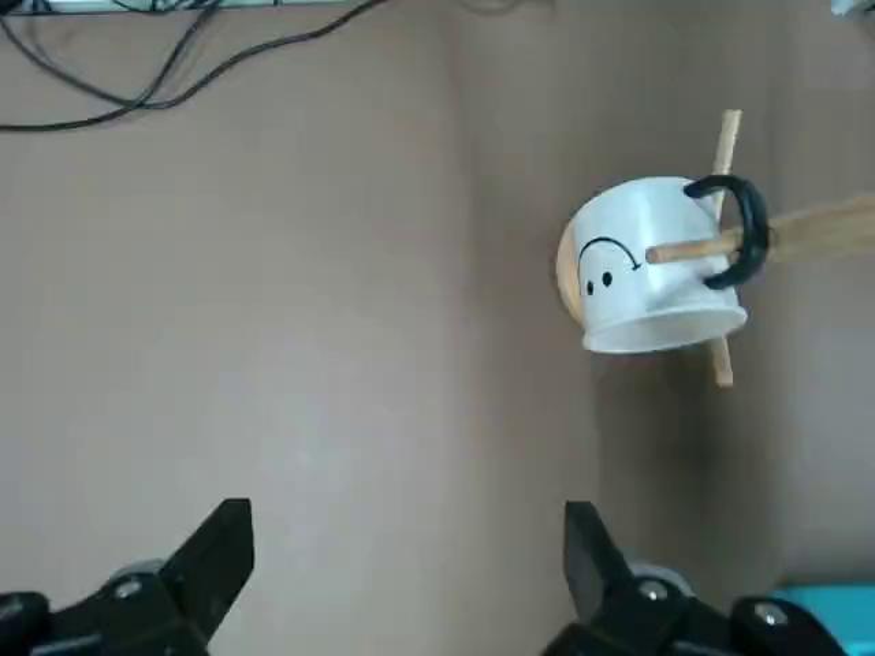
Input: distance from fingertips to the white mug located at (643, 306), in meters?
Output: Distance is 0.194 meters.
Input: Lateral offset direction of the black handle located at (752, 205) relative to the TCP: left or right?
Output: right
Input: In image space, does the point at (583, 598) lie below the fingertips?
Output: Yes.
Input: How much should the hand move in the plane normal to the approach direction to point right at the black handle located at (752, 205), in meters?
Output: Shift 0.167 meters right and 0.102 meters up.
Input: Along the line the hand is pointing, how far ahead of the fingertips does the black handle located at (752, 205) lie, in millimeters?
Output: Approx. 132 millimeters.
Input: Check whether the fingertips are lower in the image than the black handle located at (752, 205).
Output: Yes.
